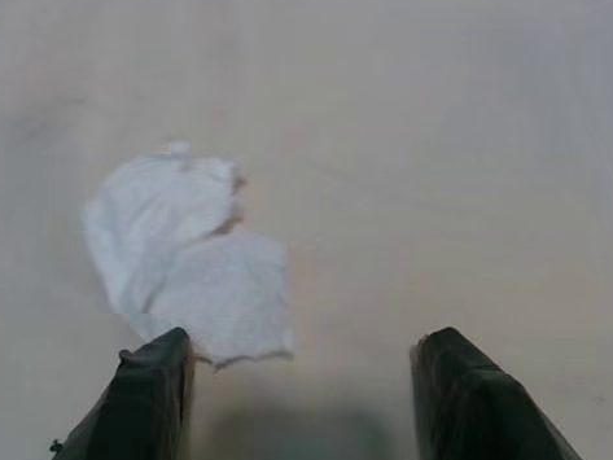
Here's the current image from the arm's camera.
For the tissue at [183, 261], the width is 38 mm.
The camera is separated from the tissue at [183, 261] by 119 mm.
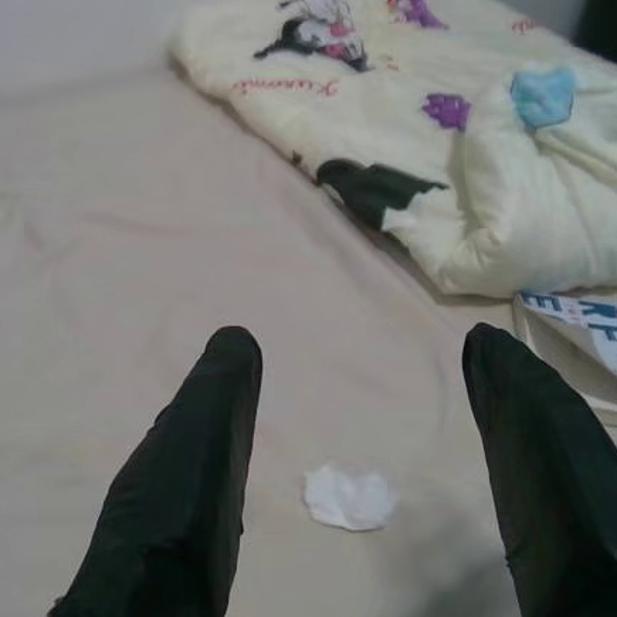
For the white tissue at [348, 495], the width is 47 mm.
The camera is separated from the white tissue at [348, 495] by 457 mm.
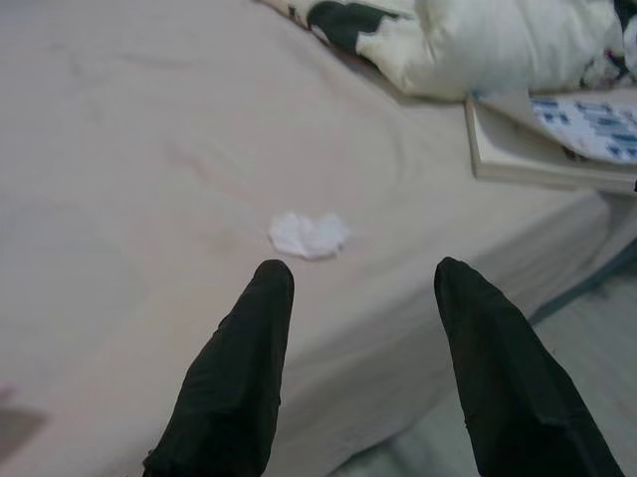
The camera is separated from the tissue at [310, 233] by 371 mm.
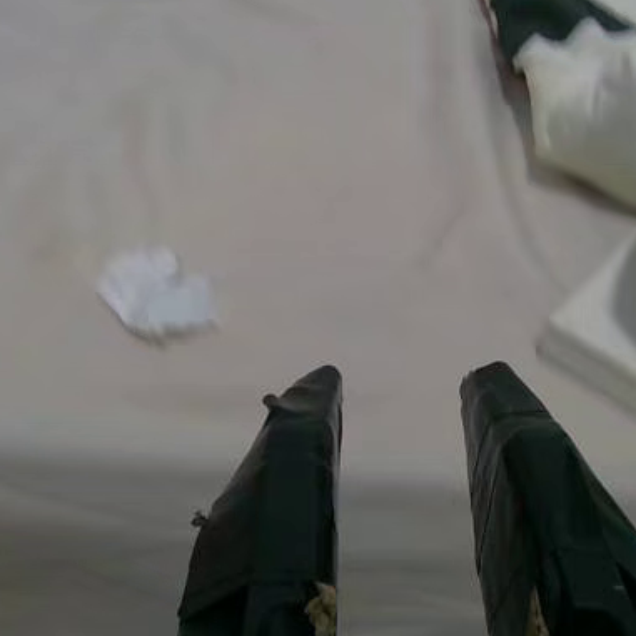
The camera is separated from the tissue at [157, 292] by 349 mm.
